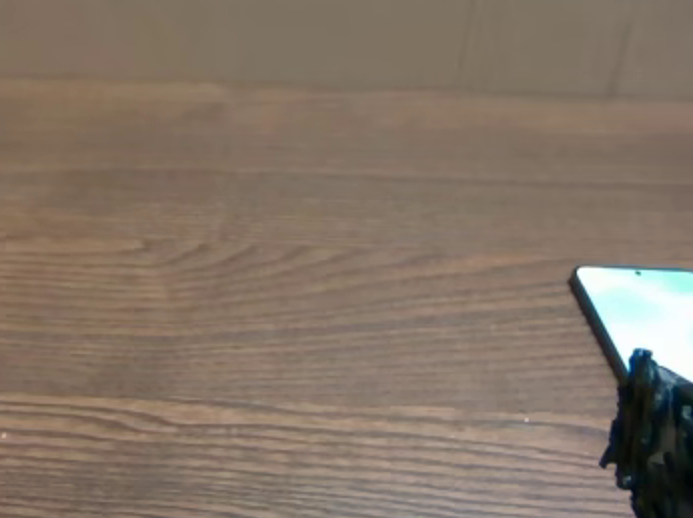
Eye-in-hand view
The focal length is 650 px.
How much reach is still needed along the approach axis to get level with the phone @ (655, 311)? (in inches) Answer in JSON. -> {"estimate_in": 8.2}
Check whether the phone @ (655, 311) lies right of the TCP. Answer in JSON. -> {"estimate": true}
